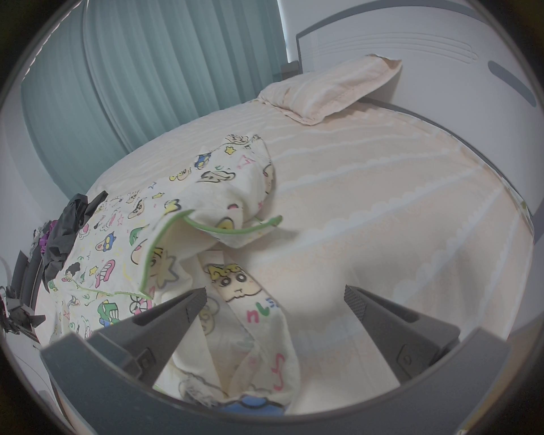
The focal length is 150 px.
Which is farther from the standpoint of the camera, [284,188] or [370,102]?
[370,102]

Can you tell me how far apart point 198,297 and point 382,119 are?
0.550 m

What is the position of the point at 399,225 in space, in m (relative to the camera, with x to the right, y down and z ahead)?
(0.130, 0.008, 0.119)

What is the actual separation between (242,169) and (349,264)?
0.438 ft

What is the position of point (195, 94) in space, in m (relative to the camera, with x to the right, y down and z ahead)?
(-0.681, -1.097, 0.964)

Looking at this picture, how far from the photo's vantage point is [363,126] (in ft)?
0.952

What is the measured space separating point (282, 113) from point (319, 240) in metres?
0.460

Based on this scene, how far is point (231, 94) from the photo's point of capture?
1.070 m

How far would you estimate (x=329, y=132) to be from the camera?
0.280 meters

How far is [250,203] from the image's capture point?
0.422 feet

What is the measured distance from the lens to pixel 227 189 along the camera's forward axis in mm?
105

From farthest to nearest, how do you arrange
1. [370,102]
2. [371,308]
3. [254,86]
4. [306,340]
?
[254,86]
[370,102]
[306,340]
[371,308]

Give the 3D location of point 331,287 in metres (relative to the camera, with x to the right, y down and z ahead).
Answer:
(0.046, 0.053, 0.100)

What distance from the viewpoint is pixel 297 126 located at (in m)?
0.324

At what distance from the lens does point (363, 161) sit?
194 millimetres

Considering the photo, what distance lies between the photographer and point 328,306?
0.302 feet

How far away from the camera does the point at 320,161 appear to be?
0.678 feet

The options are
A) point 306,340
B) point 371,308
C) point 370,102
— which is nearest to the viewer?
point 371,308

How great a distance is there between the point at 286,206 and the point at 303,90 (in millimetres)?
415

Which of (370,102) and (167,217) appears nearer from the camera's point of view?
(167,217)

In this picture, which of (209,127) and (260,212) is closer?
(260,212)

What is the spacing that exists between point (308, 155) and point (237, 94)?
1.395 meters

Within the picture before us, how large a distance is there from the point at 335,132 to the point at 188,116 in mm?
1440
